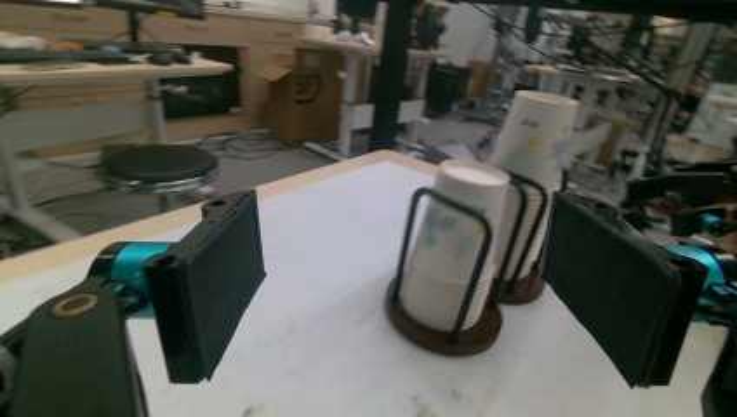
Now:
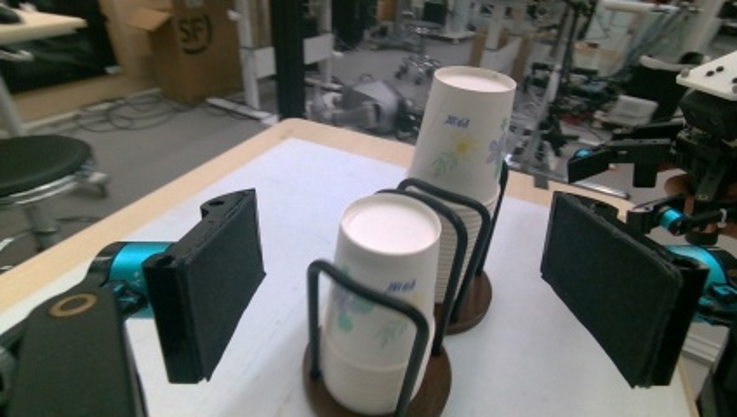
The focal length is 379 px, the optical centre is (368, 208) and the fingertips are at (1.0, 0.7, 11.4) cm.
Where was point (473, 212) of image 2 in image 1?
[535, 191]
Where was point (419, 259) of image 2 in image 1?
[491, 193]
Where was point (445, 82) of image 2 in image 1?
[523, 95]
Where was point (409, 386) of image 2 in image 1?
[466, 307]
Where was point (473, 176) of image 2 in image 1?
[538, 166]
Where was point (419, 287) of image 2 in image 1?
[488, 216]
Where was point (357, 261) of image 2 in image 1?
[448, 188]
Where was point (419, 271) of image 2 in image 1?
[489, 202]
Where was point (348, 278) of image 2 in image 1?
[442, 196]
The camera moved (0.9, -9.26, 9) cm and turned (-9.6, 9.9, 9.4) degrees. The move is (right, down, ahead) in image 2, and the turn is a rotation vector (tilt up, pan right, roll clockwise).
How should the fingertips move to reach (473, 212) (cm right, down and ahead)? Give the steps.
Match in image 1: (535, 191)
Lens distortion: small
Corrected for the turn = (535, 191) rotated by (9.6, -9.9, -9.4) degrees = (455, 108)
Shift in y = 108 − 212 = -104 px
Pixels from centre = 108 − 208 = -100 px
Depth = (focal length × move down − pixels from centre × move ahead) ÷ shift = (379 × (-9.26) − (-100) × 9) ÷ (-104) = (-3509.54 − (-900)) ÷ (-104) = -2609.54 ÷ (-104) = 25.1 cm
Right of the camera = (x − centre x) × depth ÷ focal length = (473 − 368) × 25.1 ÷ 379 = 7.0 cm
Down from the camera = (y − centre y) × depth ÷ focal length = (212 − 208) × 25.1 ÷ 379 = 0.3 cm
From the fingertips = (right, down, depth) − fingertips = (7.0, 0.3, 25.1) − (1.0, 0.7, 11.4) = (6.0, -0.4, 13.7) cm
Is that point where the fingertips would close? no
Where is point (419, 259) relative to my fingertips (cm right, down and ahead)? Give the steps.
Match in image 1: (491, 193)
Lens distortion: small
Corrected for the turn = (491, 193) rotated by (9.6, -9.9, -9.4) degrees = (415, 116)
Shift in y = 116 − 259 = -143 px
Pixels from centre = 116 − 208 = -92 px
Depth = (focal length × move down − pixels from centre × move ahead) ÷ shift = (379 × (-9.26) − (-92) × 9) ÷ (-143) = (-3509.54 − (-828)) ÷ (-143) = -2681.54 ÷ (-143) = 18.8 cm
Right of the camera = (x − centre x) × depth ÷ focal length = (419 − 368) × 18.8 ÷ 379 = 2.5 cm
Down from the camera = (y − centre y) × depth ÷ focal length = (259 − 208) × 18.8 ÷ 379 = 2.5 cm
From the fingertips = (right, down, depth) − fingertips = (2.5, 2.5, 18.8) − (1.0, 0.7, 11.4) = (1.5, 1.8, 7.4) cm
Is that point where the fingertips would close? no
